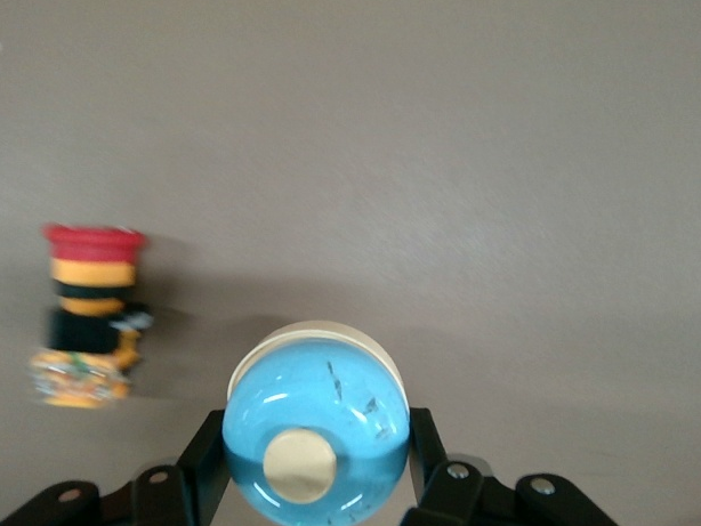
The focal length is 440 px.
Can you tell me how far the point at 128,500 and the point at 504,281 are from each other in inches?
7.22

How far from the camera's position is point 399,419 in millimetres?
131

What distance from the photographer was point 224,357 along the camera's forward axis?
8.49 inches

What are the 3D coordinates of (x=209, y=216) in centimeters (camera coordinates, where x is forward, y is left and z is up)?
(21.5, 6.9, 2.3)

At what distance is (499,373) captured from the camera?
22.4cm

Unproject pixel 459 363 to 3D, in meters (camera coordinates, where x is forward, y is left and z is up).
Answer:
(0.223, -0.055, -0.051)

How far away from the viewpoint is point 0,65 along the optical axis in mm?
208

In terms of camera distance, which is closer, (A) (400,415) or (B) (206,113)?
(A) (400,415)

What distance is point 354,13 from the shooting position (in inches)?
8.61

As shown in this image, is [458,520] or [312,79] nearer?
[458,520]

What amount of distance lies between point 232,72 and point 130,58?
0.049 metres

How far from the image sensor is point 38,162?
20.9 centimetres

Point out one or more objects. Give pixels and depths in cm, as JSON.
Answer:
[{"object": "blue bell", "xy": [316, 431], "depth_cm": 12.2}]

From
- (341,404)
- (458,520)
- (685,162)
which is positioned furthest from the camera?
(685,162)

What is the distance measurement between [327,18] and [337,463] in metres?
0.201

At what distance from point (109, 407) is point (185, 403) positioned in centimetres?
3.7

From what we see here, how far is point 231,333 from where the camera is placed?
216 mm

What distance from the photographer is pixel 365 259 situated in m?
0.220
